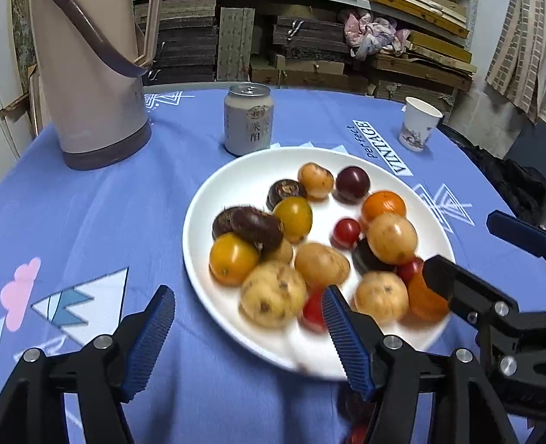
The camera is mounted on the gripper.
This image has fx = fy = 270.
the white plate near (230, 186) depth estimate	27.0 centimeters
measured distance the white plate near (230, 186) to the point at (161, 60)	118.6 centimeters
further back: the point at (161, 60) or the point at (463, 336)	the point at (161, 60)
